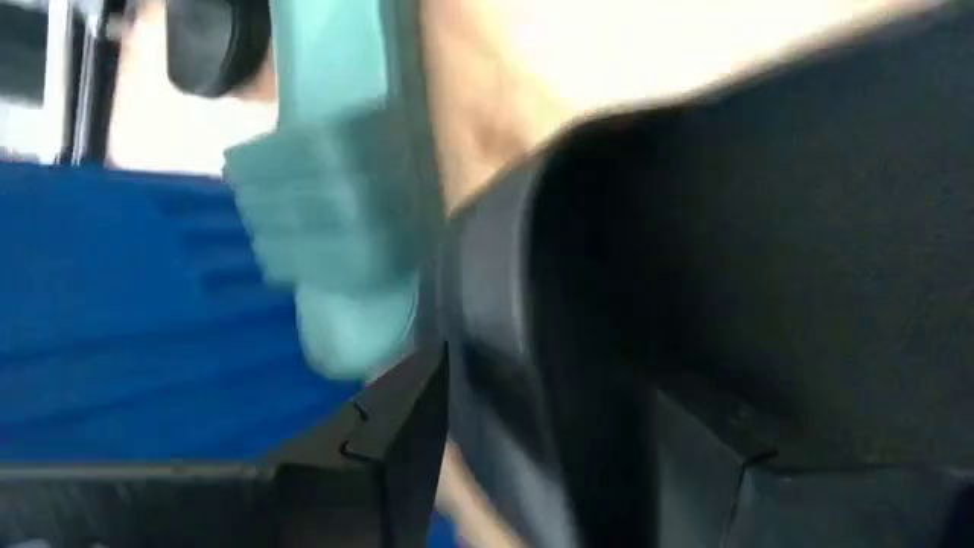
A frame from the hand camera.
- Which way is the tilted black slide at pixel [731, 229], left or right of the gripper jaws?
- Right
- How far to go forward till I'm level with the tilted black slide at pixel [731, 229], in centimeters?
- 5.4 cm
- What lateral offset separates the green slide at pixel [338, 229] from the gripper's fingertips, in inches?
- 3.0 in to the left
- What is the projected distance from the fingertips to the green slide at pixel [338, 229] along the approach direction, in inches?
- 4.5 in
